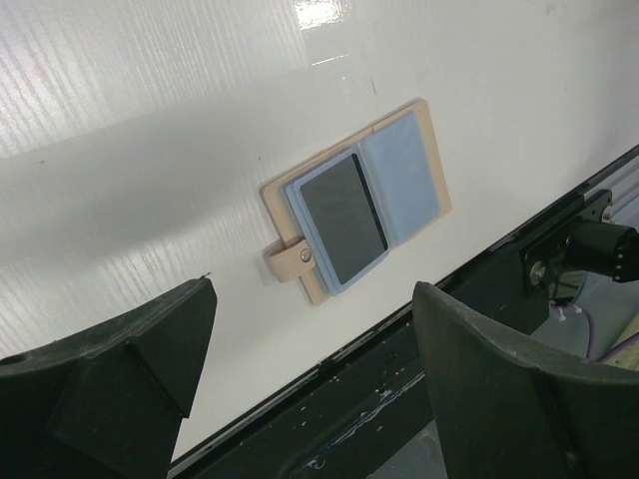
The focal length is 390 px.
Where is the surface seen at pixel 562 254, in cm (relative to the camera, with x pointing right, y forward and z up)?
(29.5, 47.8, -1.4)

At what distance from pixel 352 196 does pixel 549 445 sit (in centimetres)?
23.7

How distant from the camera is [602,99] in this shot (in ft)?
1.54

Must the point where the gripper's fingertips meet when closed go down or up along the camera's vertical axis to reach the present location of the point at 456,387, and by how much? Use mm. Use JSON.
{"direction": "down", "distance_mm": 20}

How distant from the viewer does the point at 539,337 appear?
51.2 centimetres

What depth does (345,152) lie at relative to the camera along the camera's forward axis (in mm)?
278

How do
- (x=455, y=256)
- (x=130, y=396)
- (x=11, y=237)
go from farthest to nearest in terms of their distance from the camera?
(x=455, y=256) > (x=11, y=237) > (x=130, y=396)

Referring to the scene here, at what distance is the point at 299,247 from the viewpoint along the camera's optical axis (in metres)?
0.27

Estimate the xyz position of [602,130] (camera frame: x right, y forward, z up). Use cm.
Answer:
(35.0, 48.5, 14.2)

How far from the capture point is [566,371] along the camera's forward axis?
0.208 feet

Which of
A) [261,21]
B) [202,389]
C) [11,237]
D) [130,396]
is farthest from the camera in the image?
[202,389]

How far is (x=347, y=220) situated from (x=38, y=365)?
237mm

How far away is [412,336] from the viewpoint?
1.234 feet

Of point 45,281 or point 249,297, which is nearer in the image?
point 45,281

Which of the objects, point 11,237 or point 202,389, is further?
point 202,389

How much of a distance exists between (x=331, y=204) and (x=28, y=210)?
17.7 centimetres

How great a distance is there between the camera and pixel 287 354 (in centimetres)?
30.1

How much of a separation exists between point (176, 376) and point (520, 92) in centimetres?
40.6

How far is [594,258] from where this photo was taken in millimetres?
444

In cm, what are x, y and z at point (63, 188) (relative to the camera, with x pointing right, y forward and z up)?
(-13.6, 20.2, 2.9)

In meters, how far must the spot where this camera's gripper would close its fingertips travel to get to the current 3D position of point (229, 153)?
0.13

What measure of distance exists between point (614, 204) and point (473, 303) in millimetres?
306

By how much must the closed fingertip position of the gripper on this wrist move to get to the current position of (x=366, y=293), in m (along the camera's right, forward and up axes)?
(0.041, 0.181, -0.027)

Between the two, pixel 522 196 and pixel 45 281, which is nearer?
pixel 45 281

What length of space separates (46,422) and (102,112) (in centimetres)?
18.8

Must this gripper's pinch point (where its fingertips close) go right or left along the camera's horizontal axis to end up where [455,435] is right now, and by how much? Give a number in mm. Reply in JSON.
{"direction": "right", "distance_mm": 38}

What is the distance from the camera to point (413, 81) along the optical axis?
309mm
